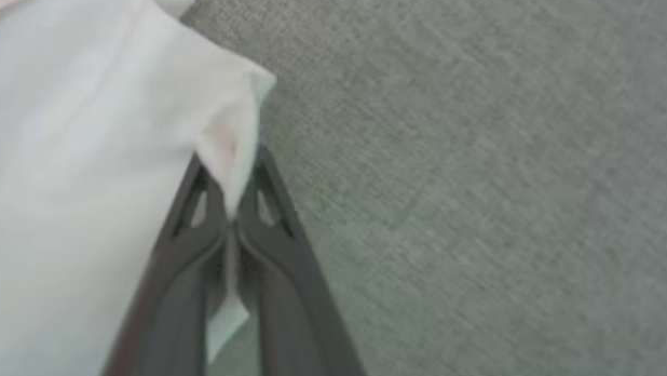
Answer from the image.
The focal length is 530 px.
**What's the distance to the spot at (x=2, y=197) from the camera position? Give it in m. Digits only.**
0.097

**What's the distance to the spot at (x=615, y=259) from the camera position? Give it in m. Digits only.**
0.150

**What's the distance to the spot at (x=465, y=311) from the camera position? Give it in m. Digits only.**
0.139

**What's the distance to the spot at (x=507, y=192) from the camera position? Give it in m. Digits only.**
0.140

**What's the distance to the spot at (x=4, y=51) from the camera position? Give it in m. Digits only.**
0.095

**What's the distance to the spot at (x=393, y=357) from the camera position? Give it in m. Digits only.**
0.134

